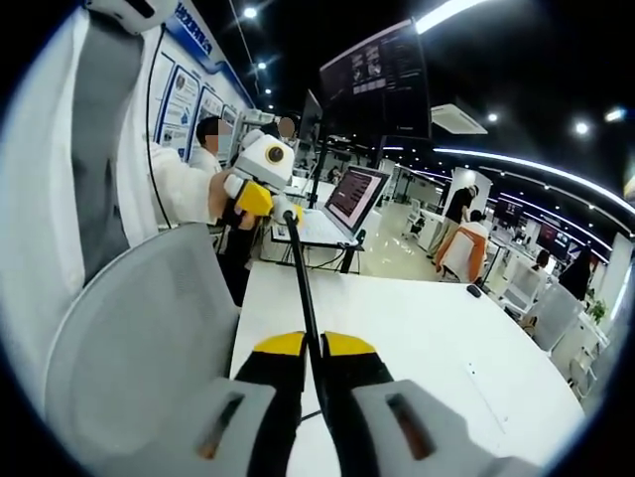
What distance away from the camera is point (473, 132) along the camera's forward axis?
243.3 centimetres

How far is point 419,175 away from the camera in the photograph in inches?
191.21

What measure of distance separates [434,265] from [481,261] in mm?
1216

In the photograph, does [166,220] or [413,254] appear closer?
[166,220]

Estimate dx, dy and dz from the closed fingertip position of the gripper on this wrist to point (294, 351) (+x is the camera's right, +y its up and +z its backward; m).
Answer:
(-0.015, 0.008, 0.037)

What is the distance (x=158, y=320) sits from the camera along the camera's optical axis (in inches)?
8.47

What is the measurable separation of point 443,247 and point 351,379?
305.2cm

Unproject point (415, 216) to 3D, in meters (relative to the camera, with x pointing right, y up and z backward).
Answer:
(2.103, 0.483, -4.116)

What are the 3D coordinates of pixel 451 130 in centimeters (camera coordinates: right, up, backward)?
(243.4, 194.7, -282.0)

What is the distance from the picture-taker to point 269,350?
0.086 meters

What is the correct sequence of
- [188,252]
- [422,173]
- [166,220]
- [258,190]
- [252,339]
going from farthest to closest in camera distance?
1. [422,173]
2. [252,339]
3. [188,252]
4. [166,220]
5. [258,190]

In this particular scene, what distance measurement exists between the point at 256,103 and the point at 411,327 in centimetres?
482.7

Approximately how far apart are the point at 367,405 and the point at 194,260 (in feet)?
1.221

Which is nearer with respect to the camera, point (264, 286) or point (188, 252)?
point (188, 252)

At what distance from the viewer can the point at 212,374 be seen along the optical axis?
11.41 inches

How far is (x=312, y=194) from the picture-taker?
1.554 metres

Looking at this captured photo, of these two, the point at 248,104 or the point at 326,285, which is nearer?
the point at 326,285

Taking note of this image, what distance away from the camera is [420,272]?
2743mm

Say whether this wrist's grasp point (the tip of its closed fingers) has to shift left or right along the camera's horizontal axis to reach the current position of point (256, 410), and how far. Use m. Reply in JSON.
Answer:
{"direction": "left", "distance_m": 0.022}

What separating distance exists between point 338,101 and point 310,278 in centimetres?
68.2

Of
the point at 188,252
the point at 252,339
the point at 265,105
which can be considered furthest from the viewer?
the point at 265,105

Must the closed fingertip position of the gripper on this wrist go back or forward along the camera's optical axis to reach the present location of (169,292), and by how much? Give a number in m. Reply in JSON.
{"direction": "forward", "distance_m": 0.126}

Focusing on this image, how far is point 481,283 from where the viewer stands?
2.259 meters

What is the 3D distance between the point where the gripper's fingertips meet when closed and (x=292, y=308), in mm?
422

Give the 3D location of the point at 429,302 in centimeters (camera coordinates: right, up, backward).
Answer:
(42.3, -24.1, -68.1)

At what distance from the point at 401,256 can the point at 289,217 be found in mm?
3346

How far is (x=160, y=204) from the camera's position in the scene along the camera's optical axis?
26.3 centimetres
